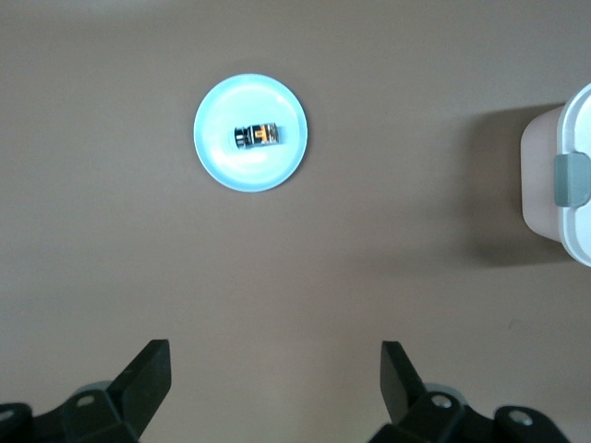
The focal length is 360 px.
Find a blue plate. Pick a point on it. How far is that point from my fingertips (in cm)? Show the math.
Where the fingertips would meet: at (275, 360), depth ≈ 16.4 cm
Blue plate: at (245, 101), depth ≈ 58.2 cm
Forward = object depth − fingertip depth = 58.2 − 16.4 = 41.8 cm
Right of the fingertips ≈ -7.6 cm
Down from the fingertips ≈ -26.5 cm
Straight-line distance = √(forward² + right² + down²) = √(41.8² + (-7.6)² + (-26.5)²) = 50.1 cm
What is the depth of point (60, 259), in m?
0.640
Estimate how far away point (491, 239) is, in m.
0.598
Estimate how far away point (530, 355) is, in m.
0.621
